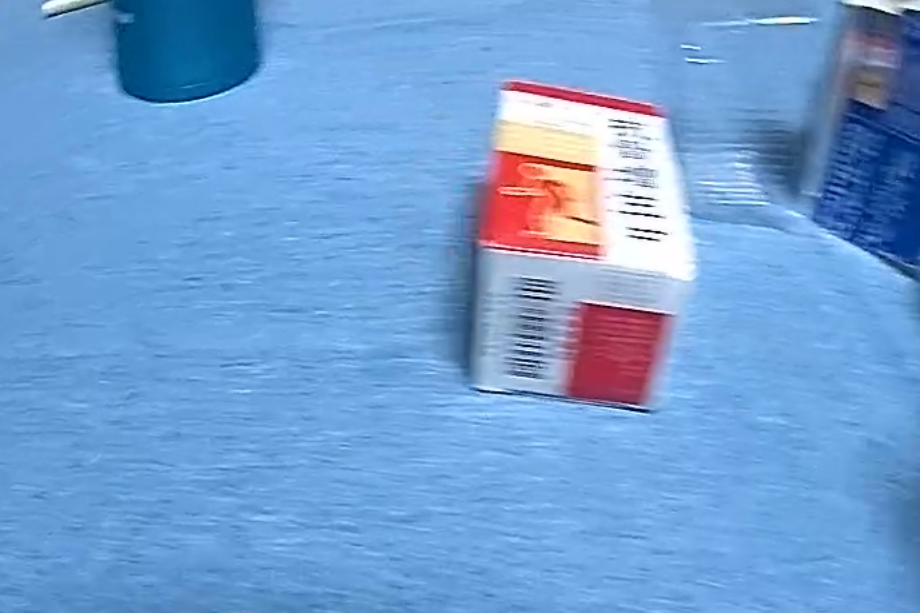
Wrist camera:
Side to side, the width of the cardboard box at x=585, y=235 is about 48 millimetres.
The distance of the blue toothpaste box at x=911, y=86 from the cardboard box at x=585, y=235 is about 143 millimetres.
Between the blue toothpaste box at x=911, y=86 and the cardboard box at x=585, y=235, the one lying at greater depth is the blue toothpaste box.
